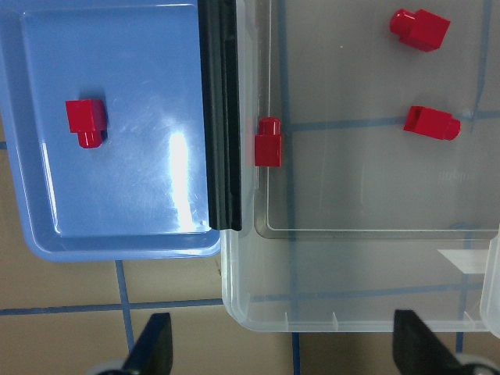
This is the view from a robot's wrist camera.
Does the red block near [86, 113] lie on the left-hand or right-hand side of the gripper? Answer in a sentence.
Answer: To line up with the red block near [86, 113], the gripper must shift left.
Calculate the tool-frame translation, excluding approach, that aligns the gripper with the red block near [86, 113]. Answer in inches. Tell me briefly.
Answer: Move 8.2 inches to the left and 4.6 inches up.
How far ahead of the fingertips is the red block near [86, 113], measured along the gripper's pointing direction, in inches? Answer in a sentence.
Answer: Projected onto the approach axis, the distance from the fingertips to the red block near [86, 113] comes to 11.0 inches.
